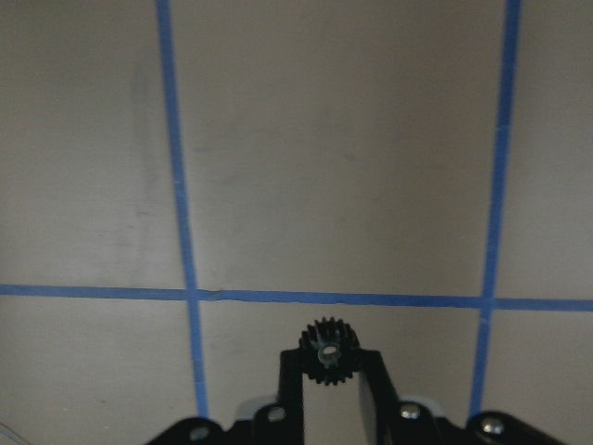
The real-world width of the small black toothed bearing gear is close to 0.023 metres.
